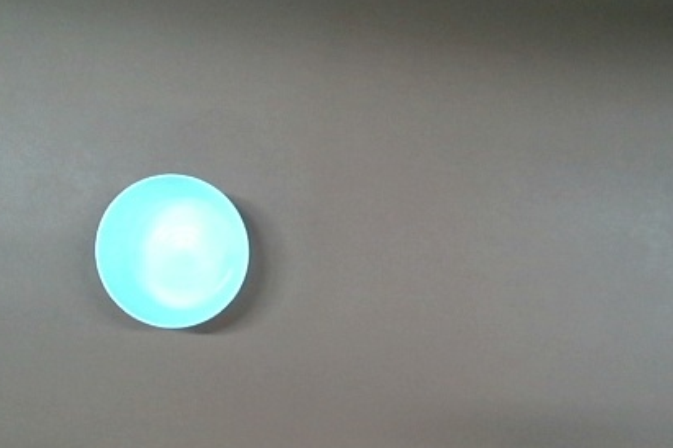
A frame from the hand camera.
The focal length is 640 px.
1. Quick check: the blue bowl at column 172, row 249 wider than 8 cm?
yes
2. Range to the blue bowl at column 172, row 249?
roughly 53.1 cm
